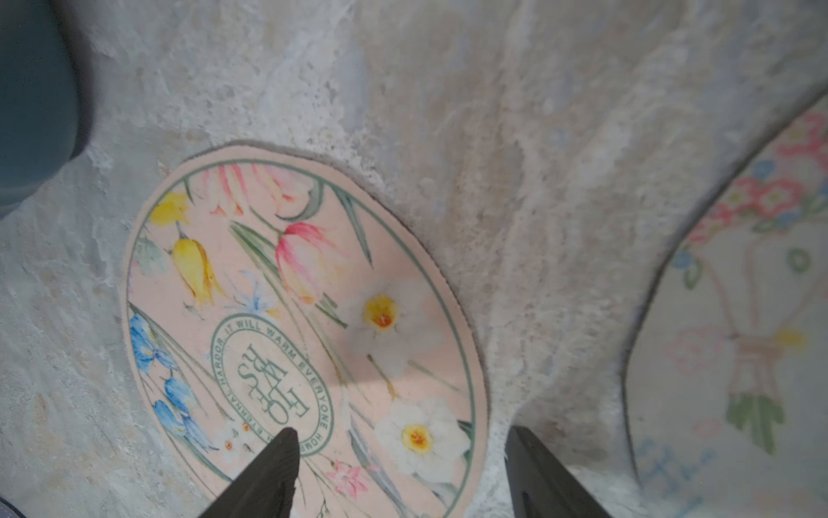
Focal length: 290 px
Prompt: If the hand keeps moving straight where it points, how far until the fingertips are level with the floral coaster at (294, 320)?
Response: 1.2 in

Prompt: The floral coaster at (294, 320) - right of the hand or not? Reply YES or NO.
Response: NO

